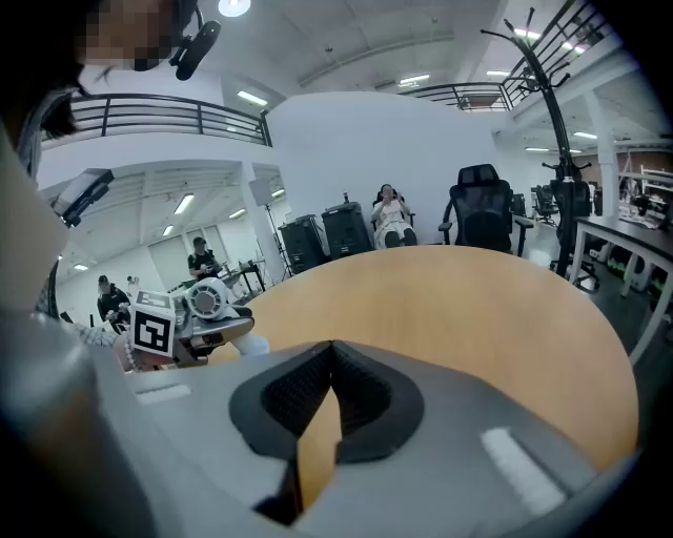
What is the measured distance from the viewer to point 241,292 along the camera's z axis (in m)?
2.239

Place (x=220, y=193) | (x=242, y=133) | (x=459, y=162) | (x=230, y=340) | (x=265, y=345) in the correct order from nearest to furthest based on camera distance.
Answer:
(x=230, y=340)
(x=265, y=345)
(x=459, y=162)
(x=242, y=133)
(x=220, y=193)

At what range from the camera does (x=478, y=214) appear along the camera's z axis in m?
0.986

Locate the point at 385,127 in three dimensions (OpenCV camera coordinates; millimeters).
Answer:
(736, -2009, 1813)

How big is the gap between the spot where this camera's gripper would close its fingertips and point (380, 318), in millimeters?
228

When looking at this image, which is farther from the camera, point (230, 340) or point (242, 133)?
point (242, 133)

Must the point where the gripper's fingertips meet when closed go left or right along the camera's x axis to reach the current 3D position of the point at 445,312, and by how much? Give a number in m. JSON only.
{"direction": "right", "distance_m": 0.212}

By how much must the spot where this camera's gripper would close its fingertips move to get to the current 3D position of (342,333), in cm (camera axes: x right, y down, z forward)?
(2.2, 8.0, 19.2)

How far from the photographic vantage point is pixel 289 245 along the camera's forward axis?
241.2 centimetres

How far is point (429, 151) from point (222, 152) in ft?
9.604

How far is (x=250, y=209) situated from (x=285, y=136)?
1.548m

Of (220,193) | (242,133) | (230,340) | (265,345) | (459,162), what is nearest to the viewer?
(230,340)

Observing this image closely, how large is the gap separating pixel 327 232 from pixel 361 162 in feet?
4.004

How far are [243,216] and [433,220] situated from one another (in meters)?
5.909

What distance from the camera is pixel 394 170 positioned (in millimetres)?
2033

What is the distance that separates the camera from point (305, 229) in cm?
226.4

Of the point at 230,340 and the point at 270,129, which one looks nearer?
the point at 230,340

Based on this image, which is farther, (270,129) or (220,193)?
(220,193)

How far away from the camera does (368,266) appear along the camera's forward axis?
58.2cm

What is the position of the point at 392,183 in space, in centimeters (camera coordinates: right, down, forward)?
(85.8, -122.3, 211.4)

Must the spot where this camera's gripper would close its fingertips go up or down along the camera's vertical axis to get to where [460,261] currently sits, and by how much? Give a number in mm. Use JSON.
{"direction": "up", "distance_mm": 68}

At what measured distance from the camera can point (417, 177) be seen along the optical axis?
1.953 metres

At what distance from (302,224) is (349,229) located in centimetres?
70.5

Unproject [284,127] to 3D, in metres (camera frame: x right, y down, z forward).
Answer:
(-0.914, -2.530, 2.283)

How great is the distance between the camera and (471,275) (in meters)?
0.315

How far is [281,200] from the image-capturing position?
4.690 m

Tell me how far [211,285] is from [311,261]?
2173 millimetres
